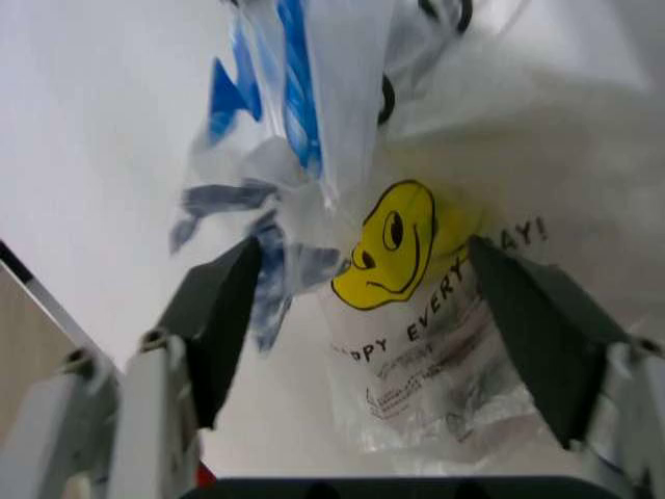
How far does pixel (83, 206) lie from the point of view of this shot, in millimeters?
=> 555 mm.
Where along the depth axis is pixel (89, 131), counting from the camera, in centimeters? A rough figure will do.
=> 47 cm.
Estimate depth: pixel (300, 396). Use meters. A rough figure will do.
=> 0.50 m.
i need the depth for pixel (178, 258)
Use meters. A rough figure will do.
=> 0.50 m.
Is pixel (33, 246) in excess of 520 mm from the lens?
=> Yes.
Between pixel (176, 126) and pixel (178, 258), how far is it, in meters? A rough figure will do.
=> 0.16 m.
